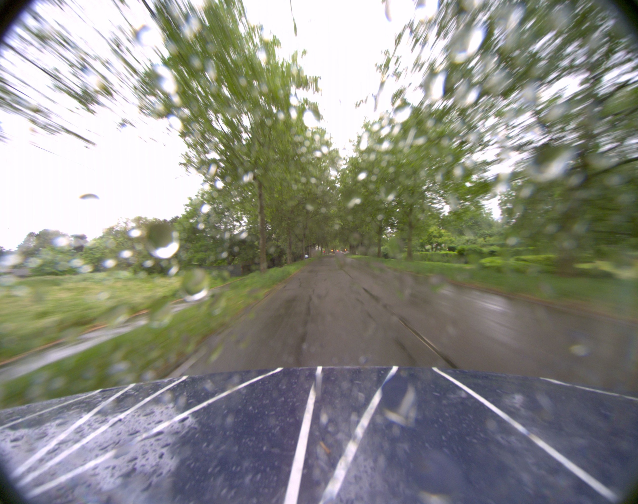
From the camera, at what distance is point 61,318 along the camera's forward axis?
9344 millimetres

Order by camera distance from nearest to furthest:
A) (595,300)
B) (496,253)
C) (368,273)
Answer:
(595,300) < (368,273) < (496,253)

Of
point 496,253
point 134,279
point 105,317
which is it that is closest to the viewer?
point 105,317

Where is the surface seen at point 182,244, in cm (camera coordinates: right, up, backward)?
(-1759, 121, -2854)

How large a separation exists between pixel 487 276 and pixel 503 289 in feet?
4.26

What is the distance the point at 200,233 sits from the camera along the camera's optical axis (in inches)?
1113

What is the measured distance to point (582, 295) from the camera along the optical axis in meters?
5.85

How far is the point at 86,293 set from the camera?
15.8 metres

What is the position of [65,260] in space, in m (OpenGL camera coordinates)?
(-43.80, -1.04, -38.58)

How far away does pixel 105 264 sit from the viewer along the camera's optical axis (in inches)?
2172

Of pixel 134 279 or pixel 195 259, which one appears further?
pixel 195 259

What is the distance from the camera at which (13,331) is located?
26.1 ft

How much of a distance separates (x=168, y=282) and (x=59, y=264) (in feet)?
113

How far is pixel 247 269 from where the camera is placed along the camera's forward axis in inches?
1310

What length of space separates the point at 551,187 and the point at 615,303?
12.1 metres

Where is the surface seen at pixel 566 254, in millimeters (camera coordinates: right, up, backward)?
(9452, 13, -8619)

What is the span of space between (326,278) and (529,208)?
49.5ft

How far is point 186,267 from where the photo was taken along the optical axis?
28550 millimetres

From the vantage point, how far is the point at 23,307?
13.0 metres

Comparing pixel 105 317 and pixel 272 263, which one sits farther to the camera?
pixel 272 263

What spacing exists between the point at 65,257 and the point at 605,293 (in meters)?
57.9

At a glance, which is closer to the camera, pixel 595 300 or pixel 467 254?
pixel 595 300

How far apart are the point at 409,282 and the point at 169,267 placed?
29.0 metres
